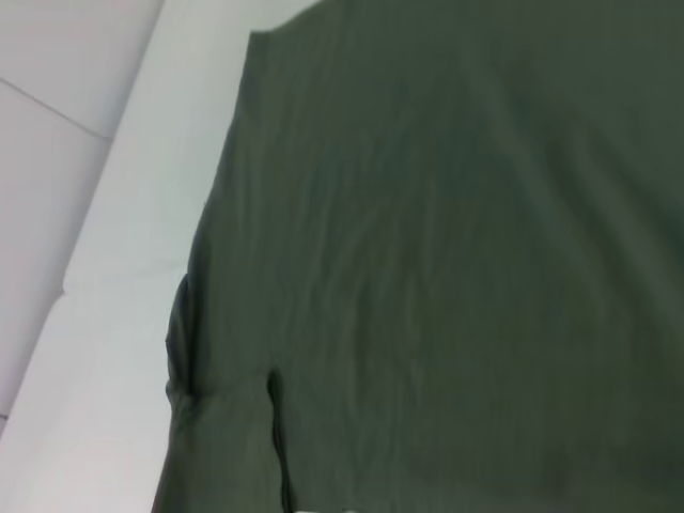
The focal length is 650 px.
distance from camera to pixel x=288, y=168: 56.1cm
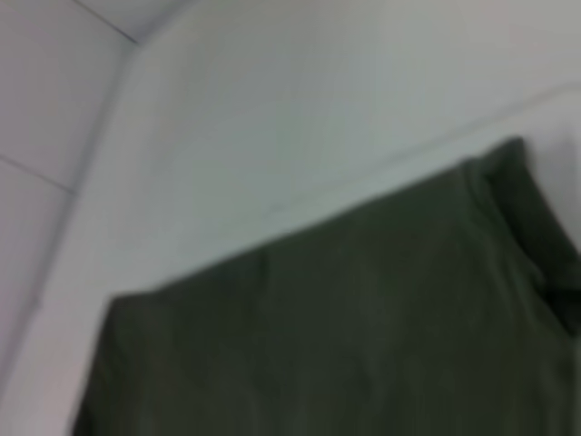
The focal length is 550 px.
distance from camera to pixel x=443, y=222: 38.3cm
